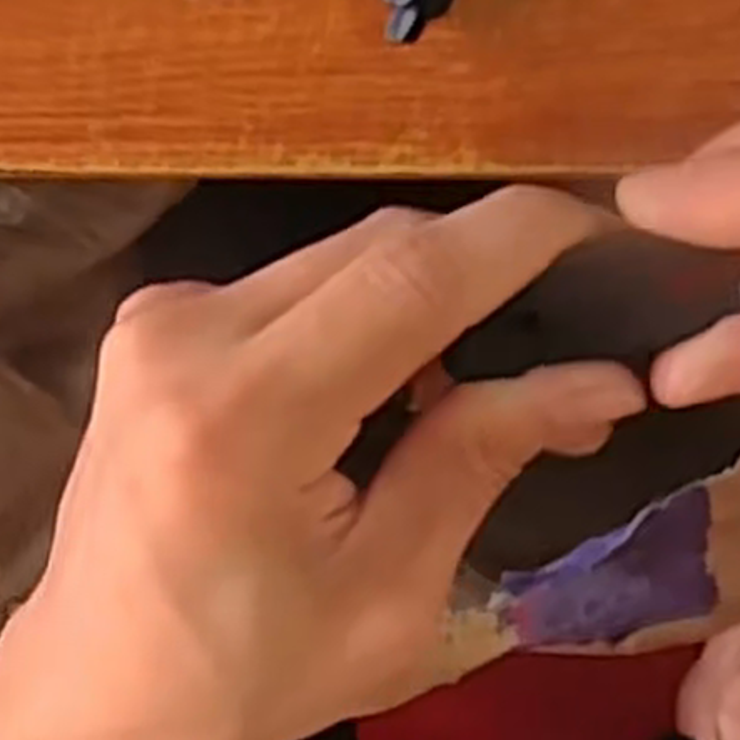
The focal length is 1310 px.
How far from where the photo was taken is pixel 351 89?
25.9cm

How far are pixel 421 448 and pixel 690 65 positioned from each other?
10.3 centimetres

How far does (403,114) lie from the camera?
26.0cm

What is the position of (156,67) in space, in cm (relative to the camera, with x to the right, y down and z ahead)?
(-4.3, -6.1, 26.0)

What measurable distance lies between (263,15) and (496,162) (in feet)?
0.182

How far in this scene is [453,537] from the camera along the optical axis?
207 mm

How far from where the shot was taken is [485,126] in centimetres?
25.9

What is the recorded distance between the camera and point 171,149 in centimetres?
26.2

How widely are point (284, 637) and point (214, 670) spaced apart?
11 mm

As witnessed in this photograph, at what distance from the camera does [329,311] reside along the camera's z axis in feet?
0.615

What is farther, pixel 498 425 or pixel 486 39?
pixel 486 39

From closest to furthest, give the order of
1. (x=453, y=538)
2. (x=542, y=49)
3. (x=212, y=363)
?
(x=212, y=363), (x=453, y=538), (x=542, y=49)

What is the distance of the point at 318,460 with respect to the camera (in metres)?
0.191

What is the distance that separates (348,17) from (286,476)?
0.364 feet

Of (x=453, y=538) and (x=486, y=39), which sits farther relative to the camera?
(x=486, y=39)

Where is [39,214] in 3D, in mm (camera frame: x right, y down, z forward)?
(-96, -45, 375)

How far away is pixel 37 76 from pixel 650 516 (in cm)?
16.3

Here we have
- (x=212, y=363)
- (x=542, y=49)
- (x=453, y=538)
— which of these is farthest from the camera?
(x=542, y=49)

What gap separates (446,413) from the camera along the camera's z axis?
0.205 m

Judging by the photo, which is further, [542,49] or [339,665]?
[542,49]

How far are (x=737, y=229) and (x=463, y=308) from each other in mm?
40

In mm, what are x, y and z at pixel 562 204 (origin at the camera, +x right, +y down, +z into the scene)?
(30, -26, 202)

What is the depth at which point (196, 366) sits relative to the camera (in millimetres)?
187
